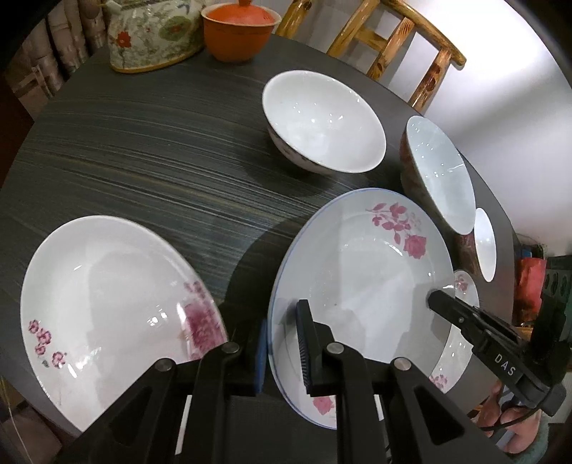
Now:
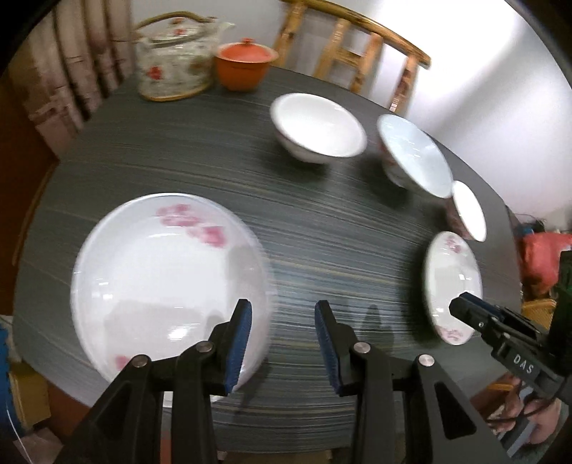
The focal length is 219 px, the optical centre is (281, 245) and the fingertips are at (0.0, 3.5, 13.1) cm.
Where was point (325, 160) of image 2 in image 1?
[325, 171]
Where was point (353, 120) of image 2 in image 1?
[372, 116]
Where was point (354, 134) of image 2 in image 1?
[372, 137]
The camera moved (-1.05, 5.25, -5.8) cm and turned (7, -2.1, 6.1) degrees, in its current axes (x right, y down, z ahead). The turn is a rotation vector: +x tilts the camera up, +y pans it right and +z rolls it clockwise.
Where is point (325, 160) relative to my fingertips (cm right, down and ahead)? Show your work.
Same point in image 1: (325, 171)
Lens distortion: too large to triangulate
Depth ≈ 21.8 cm
Right of the camera ≈ 4.6 cm
Down from the camera ≈ -9.2 cm
From the fingertips = (right, down, depth) − fingertips = (4.6, -9.2, 21.8) − (0.0, 3.5, 13.1) = (4.6, -12.7, 8.7) cm
Between the fingers? no
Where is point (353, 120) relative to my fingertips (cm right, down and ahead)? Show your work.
Same point in image 1: (372, 116)
Lens distortion: too large to triangulate
Depth ≈ 23.8 cm
Right of the camera ≈ 9.2 cm
Down from the camera ≈ -16.2 cm
From the fingertips = (right, down, depth) − fingertips = (9.2, -16.2, 23.8) − (0.0, 3.5, 13.1) = (9.2, -19.7, 10.7) cm
Between the fingers? no
